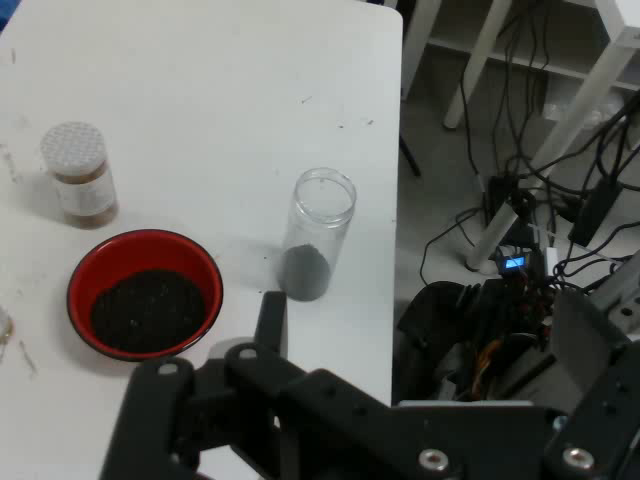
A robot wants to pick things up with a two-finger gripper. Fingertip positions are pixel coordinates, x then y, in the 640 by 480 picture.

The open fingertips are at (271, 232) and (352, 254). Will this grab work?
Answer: No

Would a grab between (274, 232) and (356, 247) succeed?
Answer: No

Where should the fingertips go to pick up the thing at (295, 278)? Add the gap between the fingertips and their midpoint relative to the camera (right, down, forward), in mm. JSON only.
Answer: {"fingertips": [[281, 202], [359, 223]], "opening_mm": 83, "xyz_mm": [-1, -27, 622]}

